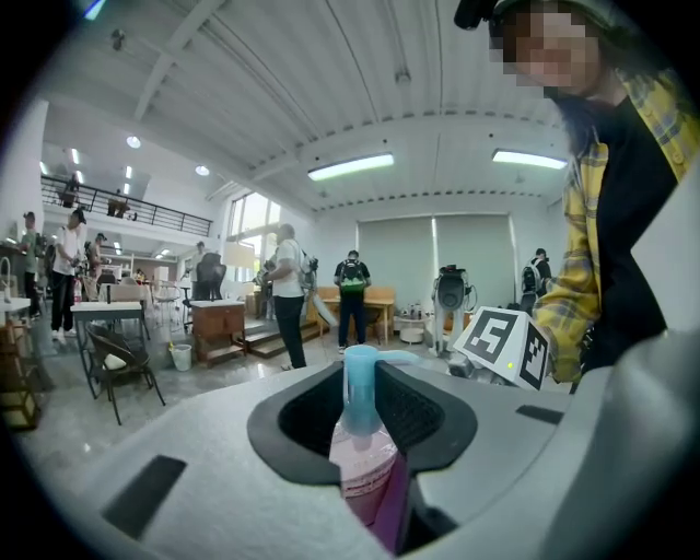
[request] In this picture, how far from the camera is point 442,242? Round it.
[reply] around 321 centimetres
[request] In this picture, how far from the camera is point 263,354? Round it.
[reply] around 199 centimetres
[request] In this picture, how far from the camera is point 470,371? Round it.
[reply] around 14 centimetres
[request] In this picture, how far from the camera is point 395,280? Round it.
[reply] around 354 centimetres
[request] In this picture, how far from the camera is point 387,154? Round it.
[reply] around 169 centimetres
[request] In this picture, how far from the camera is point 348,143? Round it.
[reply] around 184 centimetres
